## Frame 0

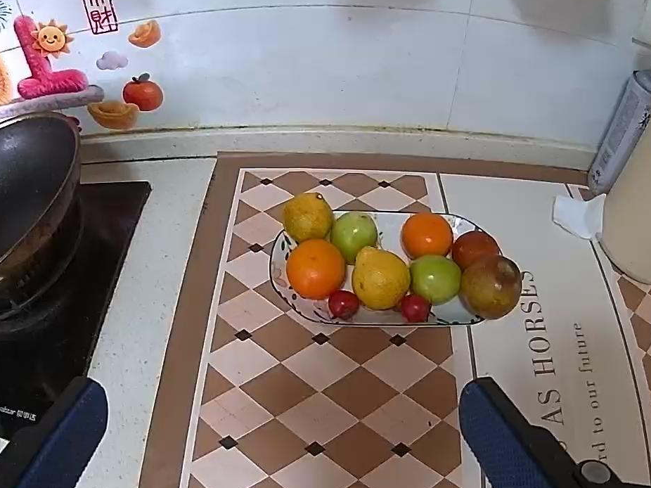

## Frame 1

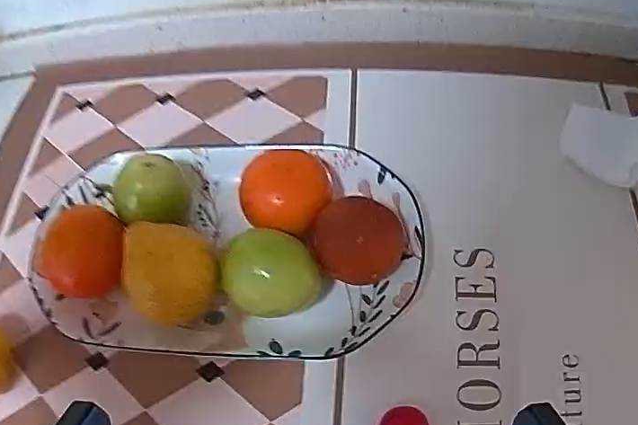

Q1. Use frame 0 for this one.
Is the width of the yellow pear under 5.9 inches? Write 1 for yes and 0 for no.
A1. 1

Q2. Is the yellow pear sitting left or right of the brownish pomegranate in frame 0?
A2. left

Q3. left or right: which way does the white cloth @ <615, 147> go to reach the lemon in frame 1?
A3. left

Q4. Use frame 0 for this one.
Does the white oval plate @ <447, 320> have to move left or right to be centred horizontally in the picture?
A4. left

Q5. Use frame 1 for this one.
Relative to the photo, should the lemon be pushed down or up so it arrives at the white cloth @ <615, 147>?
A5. up

